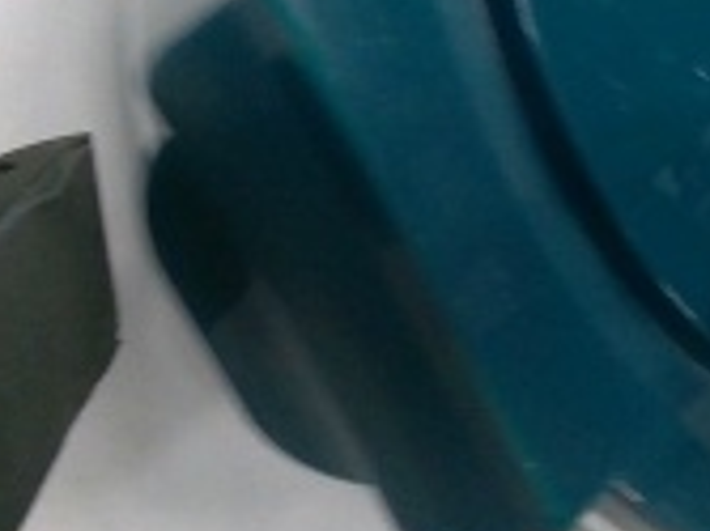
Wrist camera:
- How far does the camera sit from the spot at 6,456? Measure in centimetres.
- approx. 7.8cm
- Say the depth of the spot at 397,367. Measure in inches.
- approx. 3.0in
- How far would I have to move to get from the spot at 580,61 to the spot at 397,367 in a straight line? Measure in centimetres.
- approx. 3.1cm
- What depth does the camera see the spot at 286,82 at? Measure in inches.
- approx. 2.8in
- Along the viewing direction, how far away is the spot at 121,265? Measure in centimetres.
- approx. 12.9cm
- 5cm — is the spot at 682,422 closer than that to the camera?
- no
